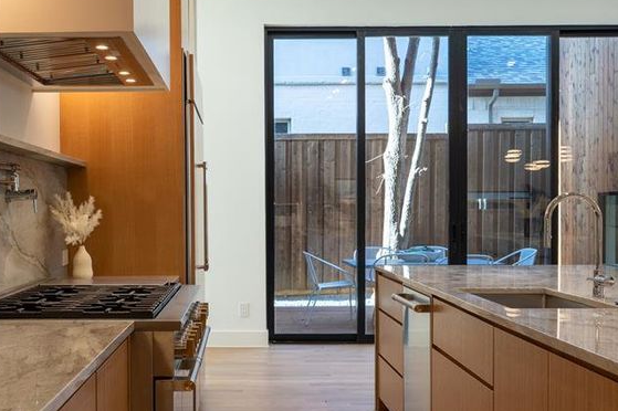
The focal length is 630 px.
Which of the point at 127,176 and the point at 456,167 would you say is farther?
the point at 456,167

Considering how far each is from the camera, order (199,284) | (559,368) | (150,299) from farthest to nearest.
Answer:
(199,284) → (150,299) → (559,368)

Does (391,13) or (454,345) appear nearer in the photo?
(454,345)

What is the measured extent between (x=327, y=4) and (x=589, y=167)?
276cm

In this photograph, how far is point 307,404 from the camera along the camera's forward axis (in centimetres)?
379

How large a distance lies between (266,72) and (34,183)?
320 cm

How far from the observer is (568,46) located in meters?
5.98

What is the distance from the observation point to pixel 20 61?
2237 millimetres

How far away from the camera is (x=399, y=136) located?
5755 millimetres

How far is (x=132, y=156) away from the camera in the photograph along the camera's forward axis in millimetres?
3165

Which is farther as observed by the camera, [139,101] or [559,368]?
[139,101]

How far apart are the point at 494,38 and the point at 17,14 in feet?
15.9

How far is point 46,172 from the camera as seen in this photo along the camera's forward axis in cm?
284

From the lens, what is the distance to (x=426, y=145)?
227 inches

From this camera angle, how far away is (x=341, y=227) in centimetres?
572

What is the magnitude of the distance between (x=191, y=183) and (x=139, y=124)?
0.43m

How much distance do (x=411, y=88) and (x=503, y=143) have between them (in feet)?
3.10

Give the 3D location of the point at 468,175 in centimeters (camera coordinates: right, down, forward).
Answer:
(139, -27, 580)

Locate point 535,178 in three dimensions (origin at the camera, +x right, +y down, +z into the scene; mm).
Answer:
(1995, -235, 5886)

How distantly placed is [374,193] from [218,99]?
1.62m

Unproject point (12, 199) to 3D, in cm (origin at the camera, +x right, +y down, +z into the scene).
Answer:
(-118, -3, 240)

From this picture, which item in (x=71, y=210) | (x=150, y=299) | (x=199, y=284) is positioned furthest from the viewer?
(x=199, y=284)

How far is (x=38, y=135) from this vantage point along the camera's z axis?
2.79m
